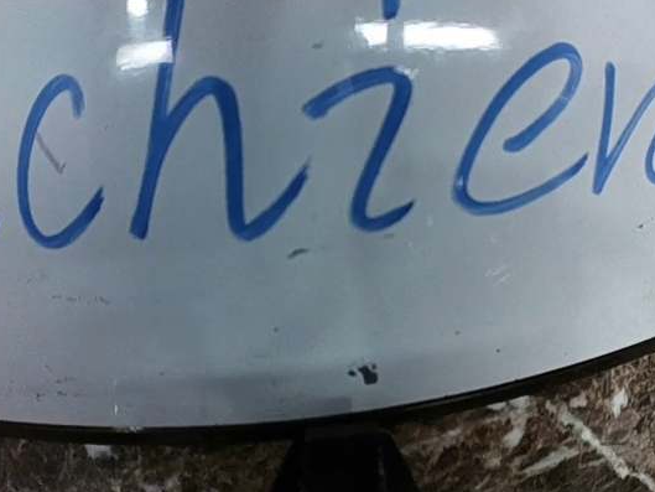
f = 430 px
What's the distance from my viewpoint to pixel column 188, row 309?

Around 7.2 centimeters

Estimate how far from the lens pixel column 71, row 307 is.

Around 7.0 centimeters

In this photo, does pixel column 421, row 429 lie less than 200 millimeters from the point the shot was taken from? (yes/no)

Yes

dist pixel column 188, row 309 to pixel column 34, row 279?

Around 3.3 centimeters

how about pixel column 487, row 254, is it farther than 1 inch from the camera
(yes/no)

Yes

